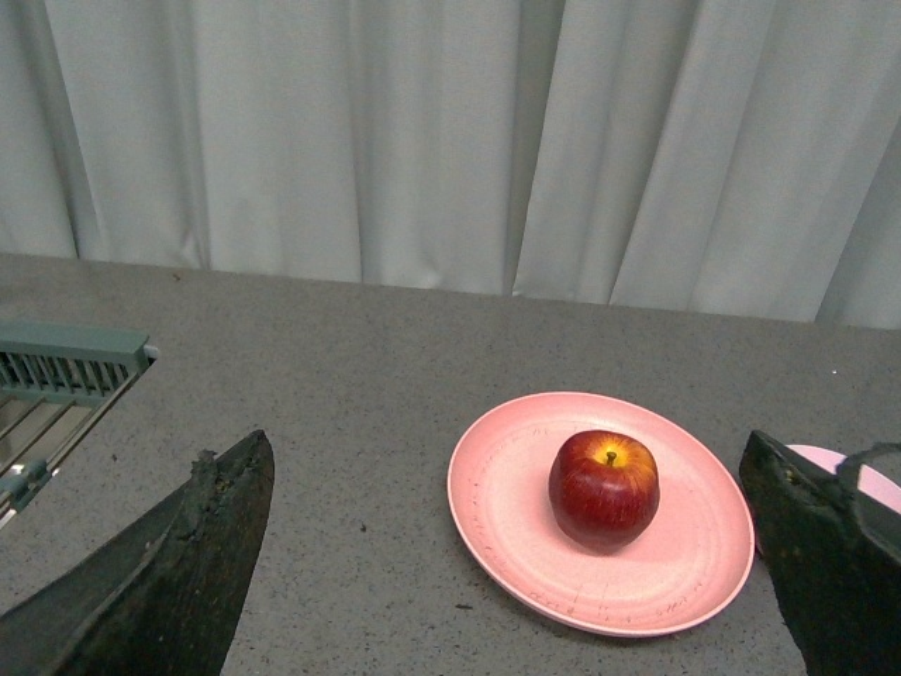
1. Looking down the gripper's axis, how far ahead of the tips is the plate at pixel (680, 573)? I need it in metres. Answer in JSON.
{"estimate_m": 0.185}
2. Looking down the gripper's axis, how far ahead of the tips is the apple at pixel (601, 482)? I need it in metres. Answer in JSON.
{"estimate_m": 0.202}
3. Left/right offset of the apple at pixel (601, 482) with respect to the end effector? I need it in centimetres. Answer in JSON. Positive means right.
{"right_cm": 9.2}
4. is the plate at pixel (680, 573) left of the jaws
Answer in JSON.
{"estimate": false}
